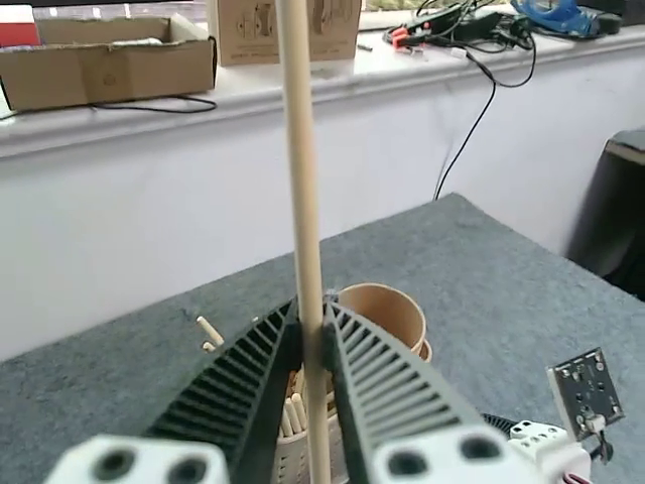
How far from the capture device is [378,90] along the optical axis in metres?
0.60

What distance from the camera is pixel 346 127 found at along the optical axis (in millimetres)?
641

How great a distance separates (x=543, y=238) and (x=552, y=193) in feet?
0.52

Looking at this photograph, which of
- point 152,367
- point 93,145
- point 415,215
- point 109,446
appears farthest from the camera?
point 415,215

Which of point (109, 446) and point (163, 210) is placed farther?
point (163, 210)

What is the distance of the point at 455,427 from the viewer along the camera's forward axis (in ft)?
0.27

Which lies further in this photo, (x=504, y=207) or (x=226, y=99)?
(x=504, y=207)

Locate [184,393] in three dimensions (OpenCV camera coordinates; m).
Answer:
(-0.028, 0.031, 0.095)

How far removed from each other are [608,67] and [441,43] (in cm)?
49.9

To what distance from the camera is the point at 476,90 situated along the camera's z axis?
0.76 m

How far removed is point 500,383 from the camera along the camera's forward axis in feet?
1.72

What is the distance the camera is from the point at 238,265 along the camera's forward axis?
663 millimetres

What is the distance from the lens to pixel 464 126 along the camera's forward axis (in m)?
0.79

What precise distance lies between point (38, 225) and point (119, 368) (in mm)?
180

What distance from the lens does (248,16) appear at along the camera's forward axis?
0.53m

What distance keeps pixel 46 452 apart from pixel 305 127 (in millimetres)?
481

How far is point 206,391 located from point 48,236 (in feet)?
1.55

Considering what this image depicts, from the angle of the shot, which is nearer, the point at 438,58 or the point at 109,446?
the point at 109,446

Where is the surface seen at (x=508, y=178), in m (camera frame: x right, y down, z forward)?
(0.394, -0.133, 0.961)

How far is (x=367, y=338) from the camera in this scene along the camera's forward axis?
0.365ft

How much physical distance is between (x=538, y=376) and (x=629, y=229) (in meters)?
1.07

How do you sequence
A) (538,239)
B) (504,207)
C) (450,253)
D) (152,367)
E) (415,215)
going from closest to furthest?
1. (152,367)
2. (450,253)
3. (415,215)
4. (504,207)
5. (538,239)

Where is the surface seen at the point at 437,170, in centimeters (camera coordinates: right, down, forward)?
(21.0, -12.8, 81.8)
